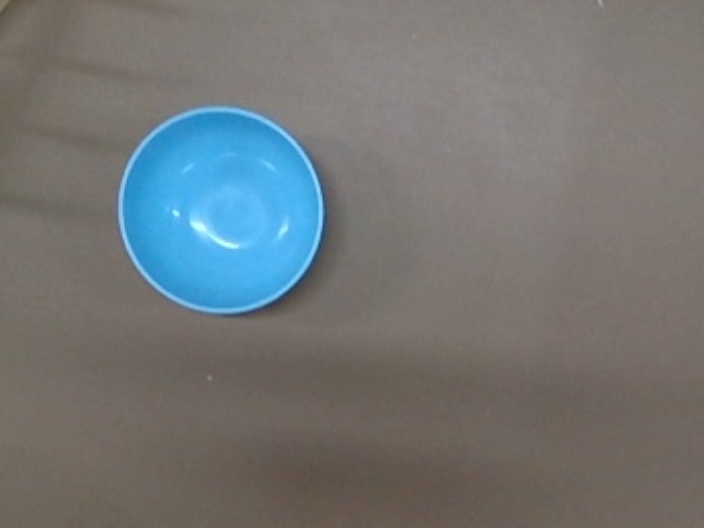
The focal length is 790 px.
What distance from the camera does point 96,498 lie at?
1.974 feet

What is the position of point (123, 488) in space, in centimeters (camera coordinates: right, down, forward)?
(-17.1, 16.9, 60.0)

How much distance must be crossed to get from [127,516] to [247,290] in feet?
0.664

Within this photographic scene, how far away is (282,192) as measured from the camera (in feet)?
1.835

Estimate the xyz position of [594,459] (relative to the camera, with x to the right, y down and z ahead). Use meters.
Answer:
(0.181, 0.146, 0.572)

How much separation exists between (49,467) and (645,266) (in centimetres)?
46.7

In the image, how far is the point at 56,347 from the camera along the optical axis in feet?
1.957

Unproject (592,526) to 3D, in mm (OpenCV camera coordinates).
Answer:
(181, 198, 575)

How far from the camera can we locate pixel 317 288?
579mm

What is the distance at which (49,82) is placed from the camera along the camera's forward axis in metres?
0.584

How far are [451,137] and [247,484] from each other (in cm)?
29.7

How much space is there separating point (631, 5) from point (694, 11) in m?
0.045

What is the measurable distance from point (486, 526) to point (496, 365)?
124 millimetres

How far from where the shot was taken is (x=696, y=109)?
0.550 metres

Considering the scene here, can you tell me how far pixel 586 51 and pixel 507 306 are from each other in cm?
18.9

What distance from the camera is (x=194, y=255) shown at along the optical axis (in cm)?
56.4

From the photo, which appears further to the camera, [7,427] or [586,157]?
[7,427]

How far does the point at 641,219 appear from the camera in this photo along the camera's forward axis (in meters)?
0.558

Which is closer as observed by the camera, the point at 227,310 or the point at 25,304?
the point at 227,310

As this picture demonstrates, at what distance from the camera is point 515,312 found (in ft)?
1.869
